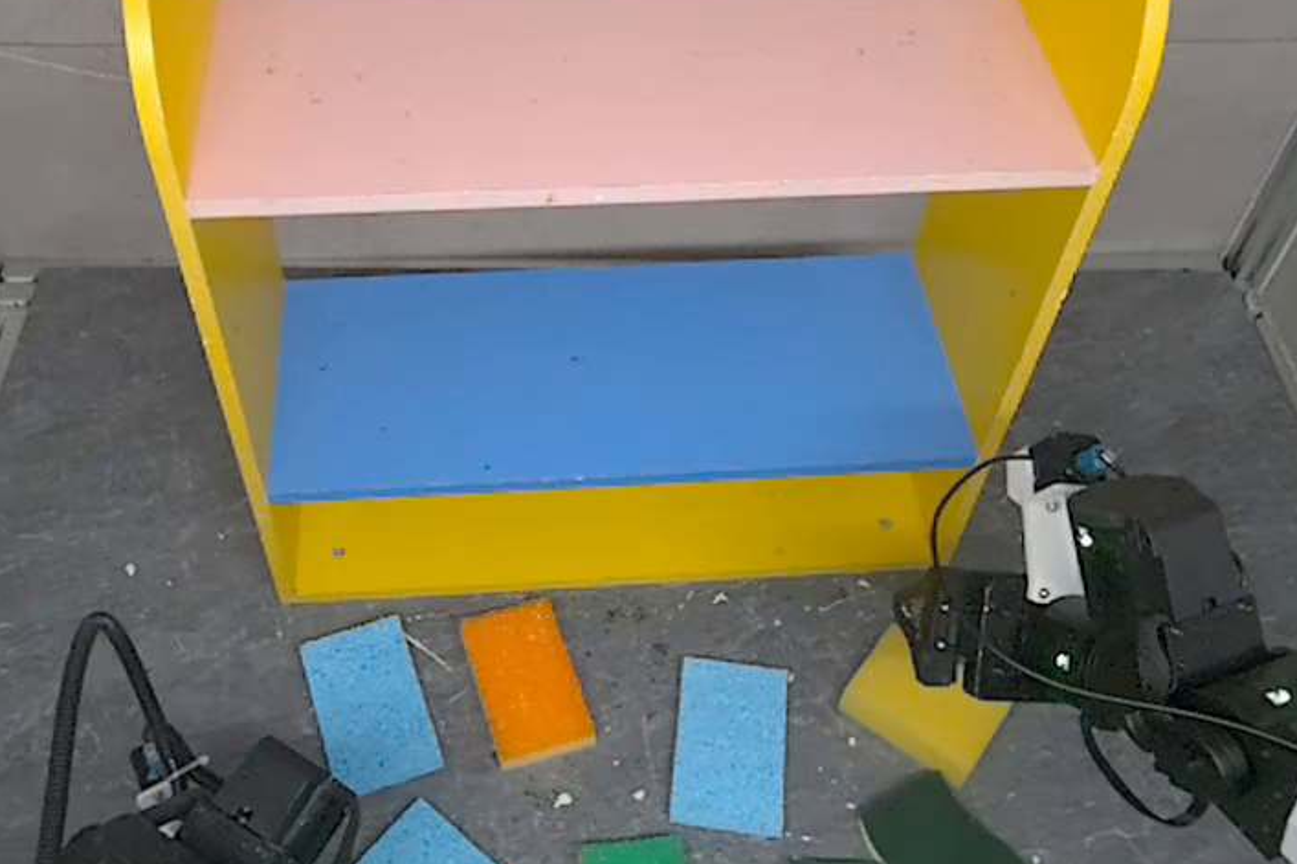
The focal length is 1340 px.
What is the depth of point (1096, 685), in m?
0.660
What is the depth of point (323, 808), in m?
0.685
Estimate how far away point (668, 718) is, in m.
0.943
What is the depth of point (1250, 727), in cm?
55.2
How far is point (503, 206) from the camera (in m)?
0.698
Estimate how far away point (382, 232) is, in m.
1.246
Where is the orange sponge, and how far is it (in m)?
(538, 701), 0.944 m
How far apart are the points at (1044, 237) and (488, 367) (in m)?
0.391
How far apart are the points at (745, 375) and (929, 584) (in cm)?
25.4
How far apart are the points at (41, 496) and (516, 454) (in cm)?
42.5
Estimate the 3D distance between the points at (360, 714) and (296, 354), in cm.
26.3
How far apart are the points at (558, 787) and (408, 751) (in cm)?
10.6
